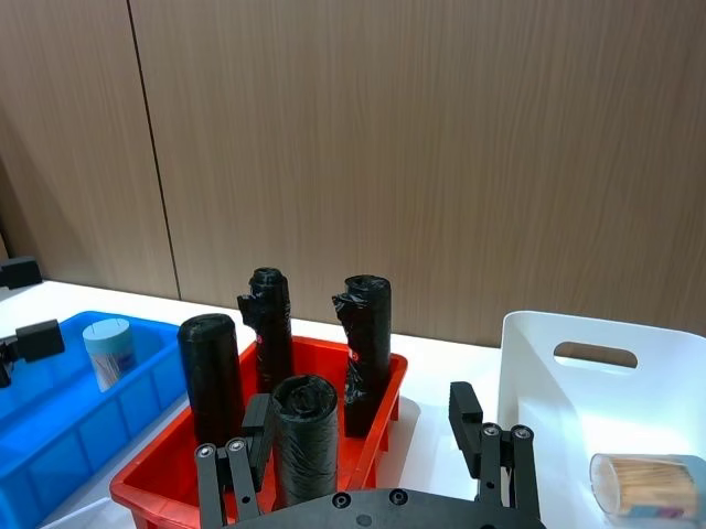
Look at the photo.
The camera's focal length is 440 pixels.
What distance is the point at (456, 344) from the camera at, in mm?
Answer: Looks like 620 mm.
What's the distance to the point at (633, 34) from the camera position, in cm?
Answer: Maybe 43.7 cm.
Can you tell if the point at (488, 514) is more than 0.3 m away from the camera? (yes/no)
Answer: no
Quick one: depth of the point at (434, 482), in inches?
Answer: 15.7 in.
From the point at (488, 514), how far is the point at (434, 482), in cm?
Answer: Somewhere around 32.7 cm.
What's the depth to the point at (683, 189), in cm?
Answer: It's 47.1 cm away.
